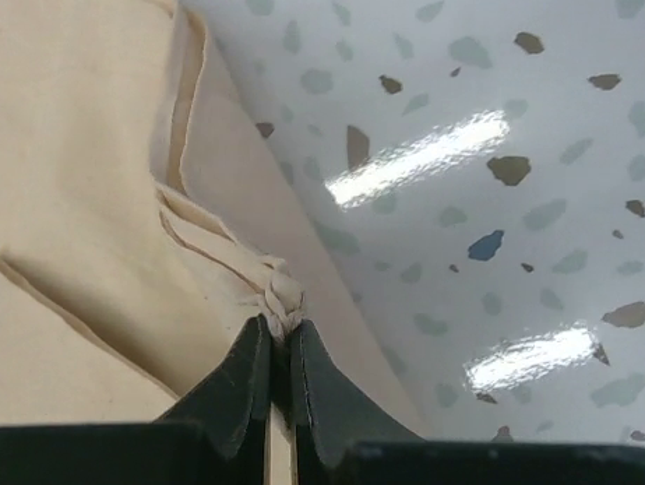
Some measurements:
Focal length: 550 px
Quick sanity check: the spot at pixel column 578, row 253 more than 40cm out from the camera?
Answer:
no
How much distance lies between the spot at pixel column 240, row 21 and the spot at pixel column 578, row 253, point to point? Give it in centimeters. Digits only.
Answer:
20.3
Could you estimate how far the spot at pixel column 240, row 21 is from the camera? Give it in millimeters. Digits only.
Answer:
285
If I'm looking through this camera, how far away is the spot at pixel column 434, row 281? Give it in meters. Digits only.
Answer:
0.279
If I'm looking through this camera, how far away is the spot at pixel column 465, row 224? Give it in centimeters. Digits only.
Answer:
27.4
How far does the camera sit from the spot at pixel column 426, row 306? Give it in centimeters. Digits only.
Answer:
28.0
